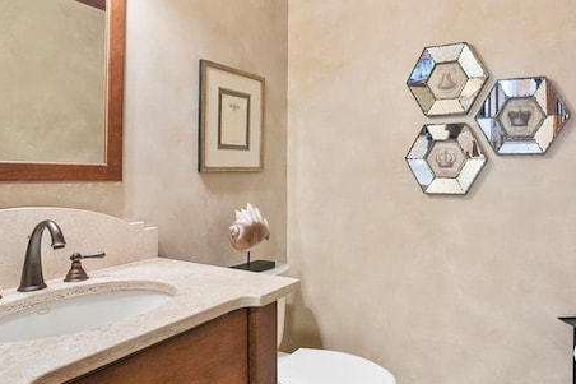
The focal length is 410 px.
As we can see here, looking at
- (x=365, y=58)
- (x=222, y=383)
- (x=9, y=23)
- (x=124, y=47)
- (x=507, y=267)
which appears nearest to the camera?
(x=222, y=383)

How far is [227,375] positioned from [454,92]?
1401 mm

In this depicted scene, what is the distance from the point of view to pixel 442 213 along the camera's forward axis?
5.81 feet

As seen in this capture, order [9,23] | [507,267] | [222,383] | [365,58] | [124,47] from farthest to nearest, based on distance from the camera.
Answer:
1. [365,58]
2. [507,267]
3. [124,47]
4. [9,23]
5. [222,383]

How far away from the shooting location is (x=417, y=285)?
72.8 inches

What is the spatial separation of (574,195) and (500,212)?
0.89 feet

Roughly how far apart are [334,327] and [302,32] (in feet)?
4.99

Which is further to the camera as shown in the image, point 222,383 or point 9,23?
point 9,23

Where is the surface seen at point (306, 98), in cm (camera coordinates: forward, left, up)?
(212, -10, 49)

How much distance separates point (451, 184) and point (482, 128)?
0.88ft

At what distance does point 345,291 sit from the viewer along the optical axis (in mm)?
2050

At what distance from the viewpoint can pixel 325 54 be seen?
2049 millimetres

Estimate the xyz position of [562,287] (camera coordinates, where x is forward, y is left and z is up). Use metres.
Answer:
(1.54, -1.06, -0.37)

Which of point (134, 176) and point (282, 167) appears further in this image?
point (282, 167)

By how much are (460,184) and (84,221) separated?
1.41 metres

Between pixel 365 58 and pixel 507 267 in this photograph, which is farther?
pixel 365 58

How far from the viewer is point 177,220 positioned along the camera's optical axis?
1.60 metres

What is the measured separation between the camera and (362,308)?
2005 mm

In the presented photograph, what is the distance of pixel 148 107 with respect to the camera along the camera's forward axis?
1.48m

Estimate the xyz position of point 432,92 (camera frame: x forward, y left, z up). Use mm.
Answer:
(1752, -641, 440)

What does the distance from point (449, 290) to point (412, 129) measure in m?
0.73

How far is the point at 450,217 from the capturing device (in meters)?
1.76

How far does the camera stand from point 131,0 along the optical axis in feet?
4.61
